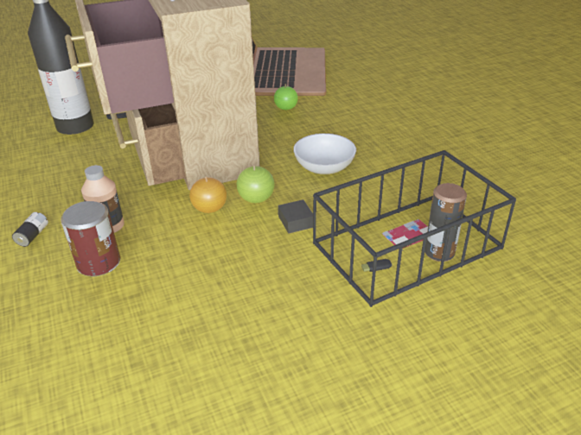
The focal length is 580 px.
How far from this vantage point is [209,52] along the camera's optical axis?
1.045 meters

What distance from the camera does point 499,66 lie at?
1.661 metres

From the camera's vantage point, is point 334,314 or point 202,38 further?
point 202,38

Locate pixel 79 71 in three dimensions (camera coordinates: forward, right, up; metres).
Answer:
(1.334, -0.478, 0.332)

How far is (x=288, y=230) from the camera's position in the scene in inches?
42.15

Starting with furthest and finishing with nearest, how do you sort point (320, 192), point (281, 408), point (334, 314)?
point (320, 192) → point (334, 314) → point (281, 408)

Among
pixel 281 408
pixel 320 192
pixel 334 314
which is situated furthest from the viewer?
pixel 320 192

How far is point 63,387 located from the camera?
0.817 m

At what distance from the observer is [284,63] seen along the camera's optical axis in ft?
5.484

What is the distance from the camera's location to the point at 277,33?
190.2cm

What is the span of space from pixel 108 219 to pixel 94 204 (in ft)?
0.129

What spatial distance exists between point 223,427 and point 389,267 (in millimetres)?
391

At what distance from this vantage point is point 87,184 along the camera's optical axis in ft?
3.396

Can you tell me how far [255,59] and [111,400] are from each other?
1.158 metres

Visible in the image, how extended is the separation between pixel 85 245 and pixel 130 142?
0.961 feet

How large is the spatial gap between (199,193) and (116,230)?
6.58 inches

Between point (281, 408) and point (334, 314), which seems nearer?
point (281, 408)

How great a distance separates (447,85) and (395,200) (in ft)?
1.880

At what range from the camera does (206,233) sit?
1.081m

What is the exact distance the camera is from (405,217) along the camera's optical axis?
110.6cm

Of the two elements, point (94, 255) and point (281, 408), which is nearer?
point (281, 408)

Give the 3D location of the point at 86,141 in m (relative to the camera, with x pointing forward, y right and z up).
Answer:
(1.362, -0.472, 0.177)

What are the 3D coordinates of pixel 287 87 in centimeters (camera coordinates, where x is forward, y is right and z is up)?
(144.5, -0.7, 32.2)
